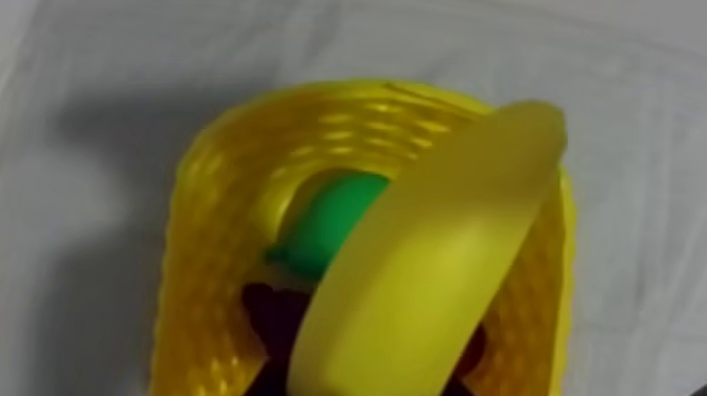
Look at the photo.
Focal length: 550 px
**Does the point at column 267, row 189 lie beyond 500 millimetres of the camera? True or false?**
false

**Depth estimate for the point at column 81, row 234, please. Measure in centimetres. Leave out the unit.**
36.9

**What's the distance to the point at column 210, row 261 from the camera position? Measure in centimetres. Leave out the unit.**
27.6

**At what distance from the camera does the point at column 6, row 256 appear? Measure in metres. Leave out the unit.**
0.367

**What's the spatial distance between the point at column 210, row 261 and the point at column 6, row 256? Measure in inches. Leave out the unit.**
8.6

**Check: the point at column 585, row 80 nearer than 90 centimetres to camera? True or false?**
true

